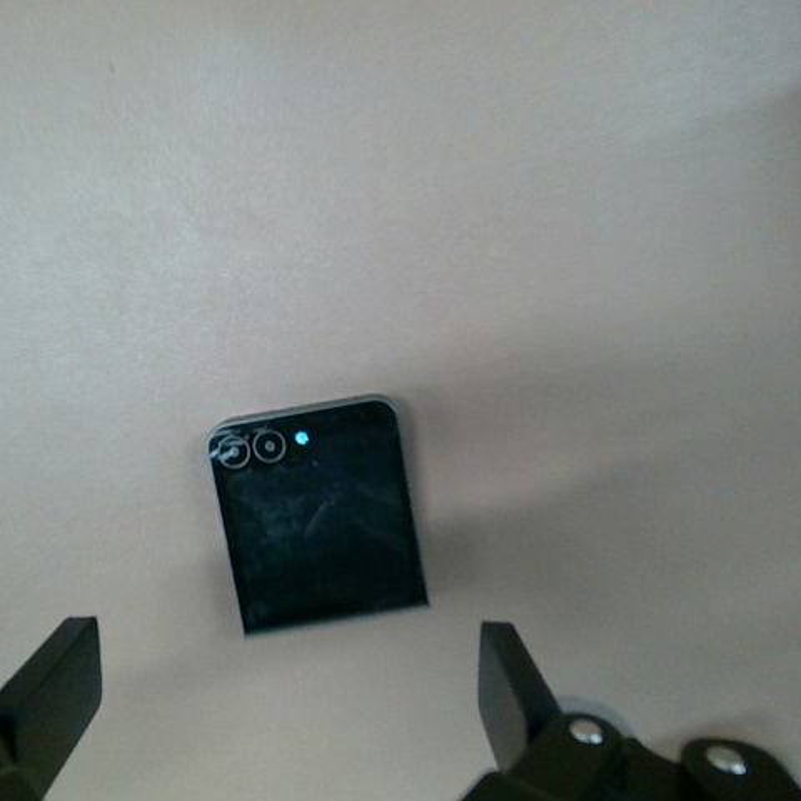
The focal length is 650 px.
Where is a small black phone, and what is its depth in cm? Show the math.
Position in the image: (309, 476)
Edge pixels: (298, 408), (333, 617)
Span in pixels = √((333 − 298)² + (617 − 408)²) = 212 px
True span ≈ 8.2 cm
Depth = focal length × true span ÷ span in pixels = 650 × 8.2 ÷ 212 = 25.1 cm
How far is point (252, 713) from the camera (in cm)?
26.1
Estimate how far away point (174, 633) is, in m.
0.26
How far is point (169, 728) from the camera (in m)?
0.26
